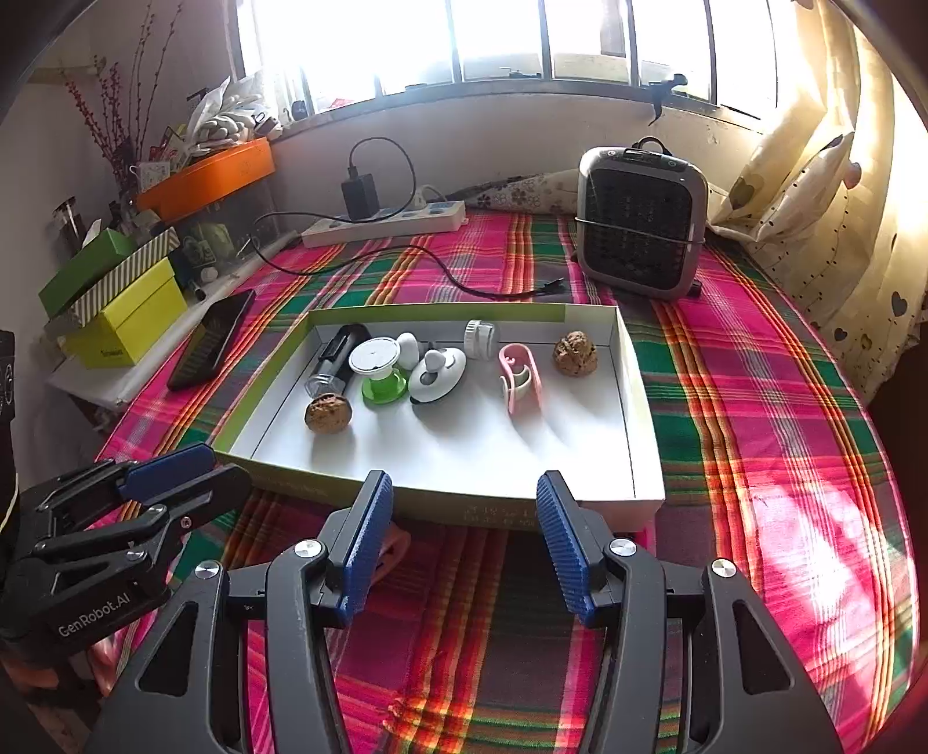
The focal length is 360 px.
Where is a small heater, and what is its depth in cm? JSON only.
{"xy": [642, 202], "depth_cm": 23.6}
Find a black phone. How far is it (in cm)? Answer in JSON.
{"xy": [204, 354], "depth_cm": 30.0}
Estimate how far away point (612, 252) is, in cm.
28.0
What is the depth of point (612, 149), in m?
0.232
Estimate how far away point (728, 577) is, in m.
0.057
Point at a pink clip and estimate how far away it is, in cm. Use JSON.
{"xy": [520, 373], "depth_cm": 21.9}
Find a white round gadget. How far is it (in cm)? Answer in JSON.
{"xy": [481, 347], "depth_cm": 23.4}
